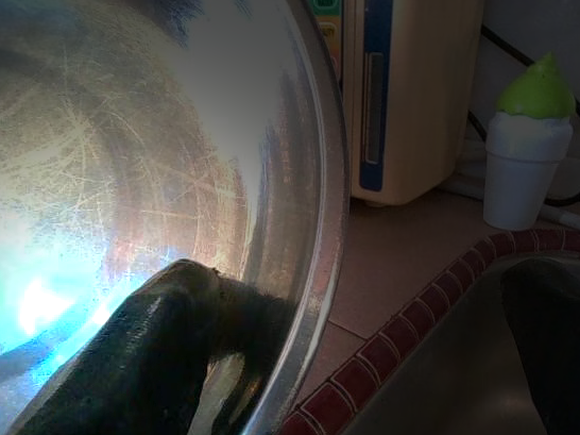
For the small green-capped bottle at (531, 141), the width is 5.5 cm.
